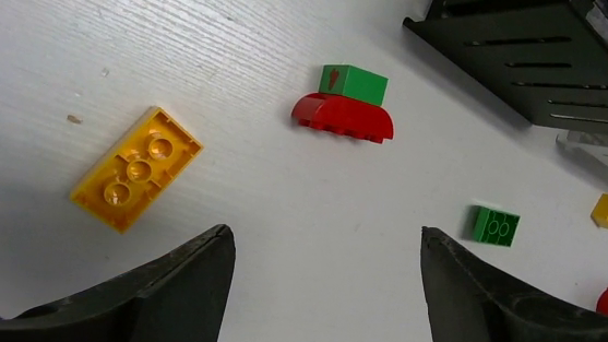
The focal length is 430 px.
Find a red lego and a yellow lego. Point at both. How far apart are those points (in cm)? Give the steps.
Red lego: pixel (347, 117), depth ≈ 27.0 cm
Yellow lego: pixel (156, 150), depth ≈ 23.1 cm
Difference in the image plane ≈ 10.7 cm
Depth difference = 27.0 - 23.1 = 3.9 cm
Distance = sqrt(difference in the image plane^2 + depth difference^2) = sqrt(10.7^2 + 3.9^2) = 11.4 cm
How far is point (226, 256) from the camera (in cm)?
14.2
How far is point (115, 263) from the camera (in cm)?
24.9
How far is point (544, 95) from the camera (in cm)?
33.4
